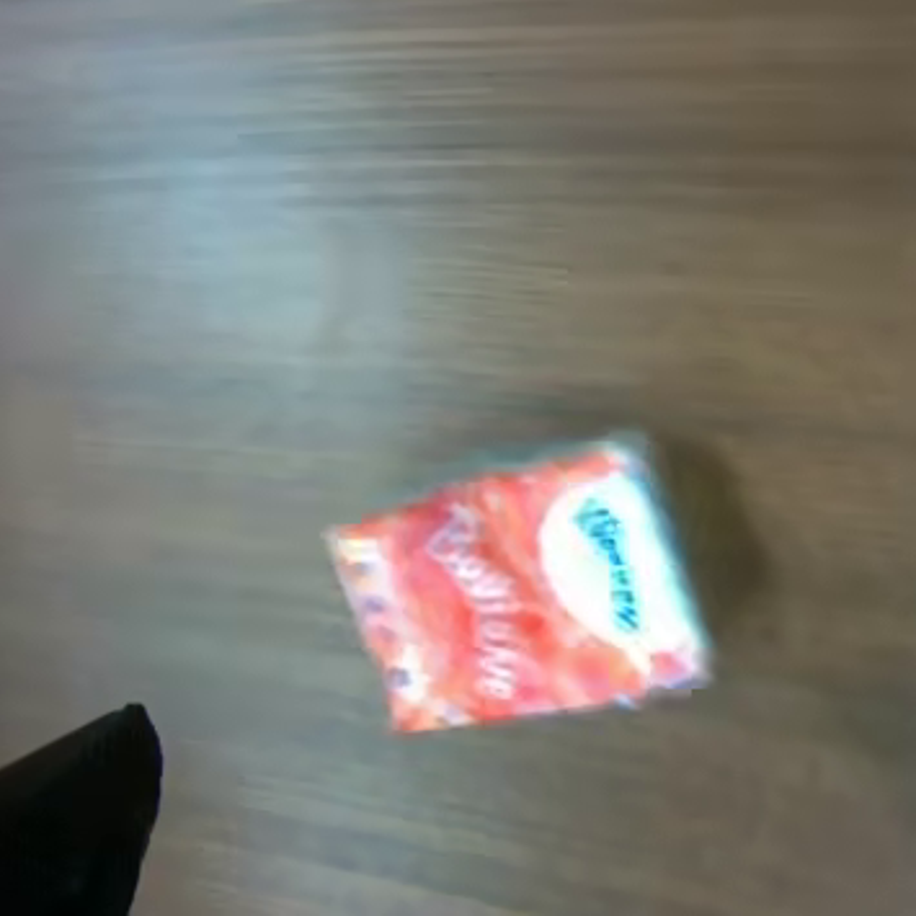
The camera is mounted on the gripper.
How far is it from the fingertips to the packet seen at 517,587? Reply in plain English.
About 0.081 m straight-line.

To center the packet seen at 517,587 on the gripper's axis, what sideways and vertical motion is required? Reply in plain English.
It's 0.009 m left and 0.028 m down in the gripper's frame.

